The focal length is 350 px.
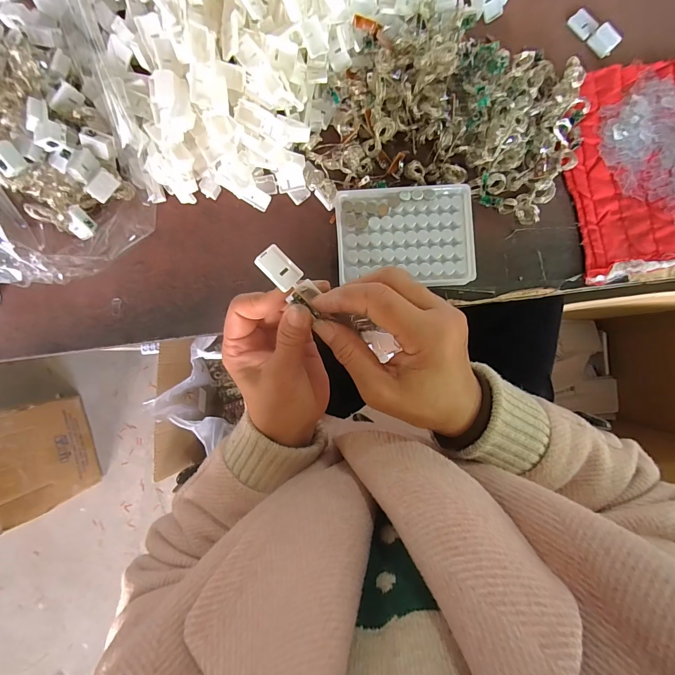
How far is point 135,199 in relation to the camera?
34.7cm

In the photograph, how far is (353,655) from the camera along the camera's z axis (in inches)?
7.02

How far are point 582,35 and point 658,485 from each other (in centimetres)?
44.8

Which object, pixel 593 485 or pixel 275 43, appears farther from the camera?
pixel 275 43

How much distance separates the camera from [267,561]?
21.0cm

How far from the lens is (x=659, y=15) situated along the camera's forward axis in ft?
1.223

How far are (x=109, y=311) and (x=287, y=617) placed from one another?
12.80 inches

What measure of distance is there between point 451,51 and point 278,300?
0.906ft

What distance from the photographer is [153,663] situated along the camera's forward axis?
0.175m

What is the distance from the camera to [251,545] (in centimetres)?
21.8

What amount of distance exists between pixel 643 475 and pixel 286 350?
289 mm

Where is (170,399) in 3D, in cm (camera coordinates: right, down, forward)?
(-35.5, 13.1, 73.9)

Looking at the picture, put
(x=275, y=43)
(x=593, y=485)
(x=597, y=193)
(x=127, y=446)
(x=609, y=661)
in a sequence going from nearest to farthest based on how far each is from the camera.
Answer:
1. (x=609, y=661)
2. (x=593, y=485)
3. (x=275, y=43)
4. (x=597, y=193)
5. (x=127, y=446)

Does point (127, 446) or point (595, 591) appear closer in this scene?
point (595, 591)

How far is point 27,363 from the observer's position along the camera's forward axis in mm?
1105

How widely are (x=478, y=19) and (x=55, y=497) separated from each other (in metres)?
1.272

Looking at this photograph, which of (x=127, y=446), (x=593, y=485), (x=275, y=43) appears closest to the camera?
(x=593, y=485)

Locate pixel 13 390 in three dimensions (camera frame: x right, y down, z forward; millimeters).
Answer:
(-1018, 165, 1093)

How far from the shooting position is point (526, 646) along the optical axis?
0.137 meters

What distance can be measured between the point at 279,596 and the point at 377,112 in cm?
38.3

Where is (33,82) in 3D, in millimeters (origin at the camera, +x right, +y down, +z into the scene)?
(-275, -231, 315)

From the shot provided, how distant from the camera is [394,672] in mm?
162

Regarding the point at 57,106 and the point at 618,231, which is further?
the point at 618,231
